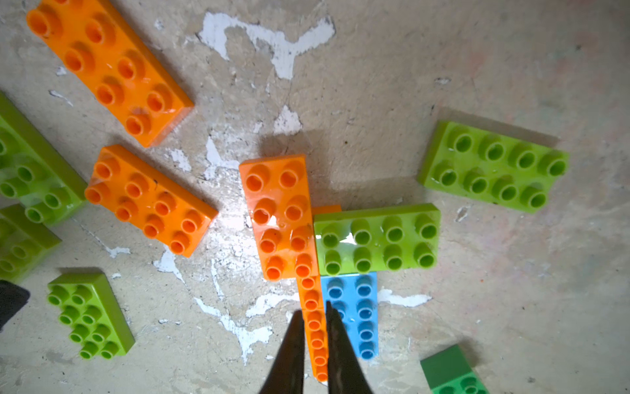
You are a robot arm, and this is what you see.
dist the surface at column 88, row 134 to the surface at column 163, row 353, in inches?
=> Looks like 6.4 in.
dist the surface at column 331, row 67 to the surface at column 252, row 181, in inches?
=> Looks like 2.5 in.
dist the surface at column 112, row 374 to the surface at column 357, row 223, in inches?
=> Looks like 9.8 in.
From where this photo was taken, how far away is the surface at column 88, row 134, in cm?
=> About 12.1 cm.
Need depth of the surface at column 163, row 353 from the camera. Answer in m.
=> About 0.180 m.
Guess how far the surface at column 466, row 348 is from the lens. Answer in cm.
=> 16.8 cm.
